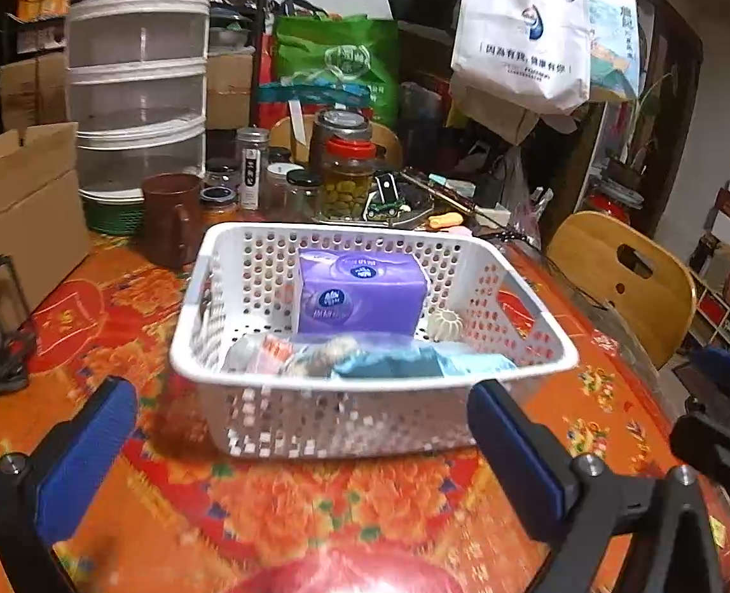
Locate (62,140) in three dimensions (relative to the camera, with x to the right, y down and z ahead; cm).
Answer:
(-37.0, -19.3, 35.1)

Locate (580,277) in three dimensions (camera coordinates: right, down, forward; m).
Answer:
(0.509, -0.035, 0.821)

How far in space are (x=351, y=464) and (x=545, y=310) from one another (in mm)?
220

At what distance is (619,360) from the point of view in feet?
1.664

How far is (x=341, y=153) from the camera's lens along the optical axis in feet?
2.032

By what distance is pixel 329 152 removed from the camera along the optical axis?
0.626 meters

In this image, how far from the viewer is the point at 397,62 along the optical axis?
106.8cm

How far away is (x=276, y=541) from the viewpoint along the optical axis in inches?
9.85

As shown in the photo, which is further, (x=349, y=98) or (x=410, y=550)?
(x=349, y=98)

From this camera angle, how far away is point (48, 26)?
593 mm

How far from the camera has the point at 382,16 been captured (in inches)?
45.70

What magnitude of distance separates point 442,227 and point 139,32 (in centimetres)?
58.5

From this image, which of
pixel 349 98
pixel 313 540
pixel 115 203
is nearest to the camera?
pixel 313 540

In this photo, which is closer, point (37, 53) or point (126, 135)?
point (126, 135)

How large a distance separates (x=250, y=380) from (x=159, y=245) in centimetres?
35.8

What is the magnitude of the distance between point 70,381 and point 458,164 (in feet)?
3.589

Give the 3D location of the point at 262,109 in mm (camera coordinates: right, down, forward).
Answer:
(-275, -526, 988)

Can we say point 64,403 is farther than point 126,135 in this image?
No

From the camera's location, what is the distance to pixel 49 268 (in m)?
0.378

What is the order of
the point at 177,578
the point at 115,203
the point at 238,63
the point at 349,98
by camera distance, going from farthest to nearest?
the point at 349,98 → the point at 238,63 → the point at 115,203 → the point at 177,578

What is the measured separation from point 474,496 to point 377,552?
0.103m

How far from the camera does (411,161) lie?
1.221m

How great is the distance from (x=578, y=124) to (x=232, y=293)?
1.035 metres
